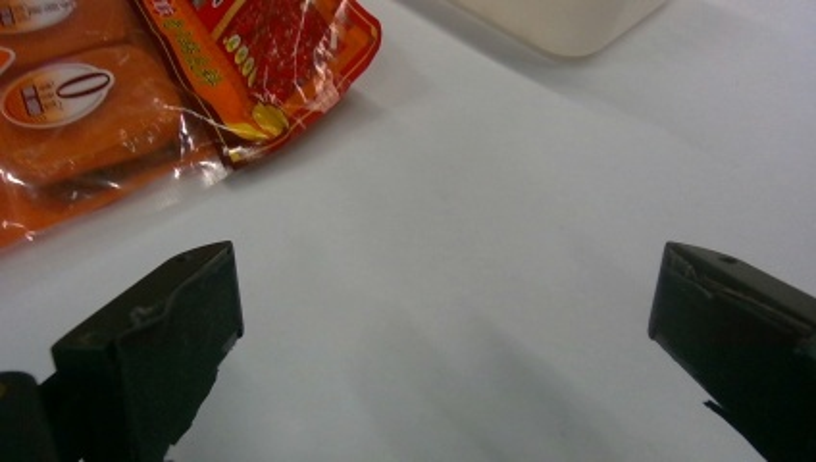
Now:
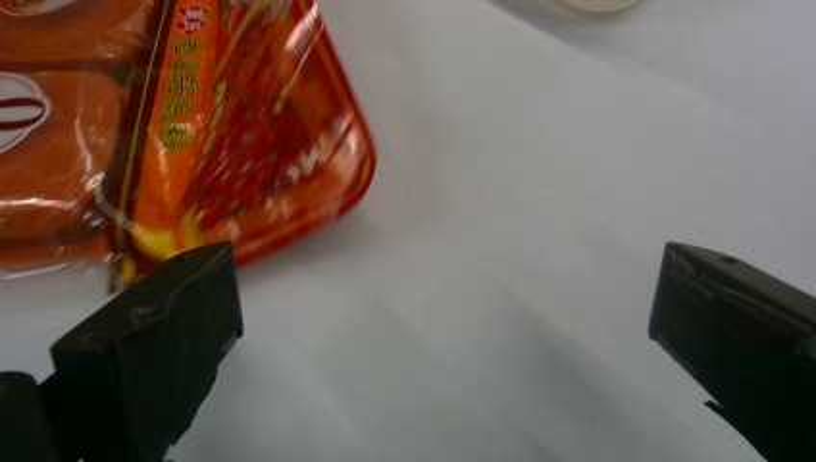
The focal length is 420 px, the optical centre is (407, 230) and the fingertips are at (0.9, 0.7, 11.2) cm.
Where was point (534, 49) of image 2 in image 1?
[509, 89]
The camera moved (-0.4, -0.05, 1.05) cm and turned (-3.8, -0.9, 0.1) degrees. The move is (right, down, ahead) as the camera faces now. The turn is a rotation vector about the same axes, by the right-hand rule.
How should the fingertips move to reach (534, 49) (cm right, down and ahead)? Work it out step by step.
Match in image 1: (509, 89)
Lens distortion: small
Corrected for the turn = (509, 89) rotated by (3.8, 0.9, -0.1) degrees = (518, 56)
Disparity in x = 518 - 534 = -16 px
Pixels from centre = 518 - 407 = 111 px
Depth = (focal length * move right - pixels from centre * move ahead) / disparity = (420 * (-0.4) - 111 * 1.05) / (-16) = (-168 - 116.55) / (-16) = -284.55 / (-16) = 17.8 cm
Right of the camera = (x - centre x) * depth / focal length = (534 - 407) * 17.8 / 420 = 5.4 cm
Down from the camera = (y - centre y) * depth / focal length = (49 - 230) * 17.8 / 420 = -7.7 cm
From the fingertips = (right, down, depth) - fingertips = (5.4, -7.7, 17.8) - (0.9, 0.7, 11.2) = (4.5, -8.4, 6.6) cm
Is that point where the fingertips would close? no
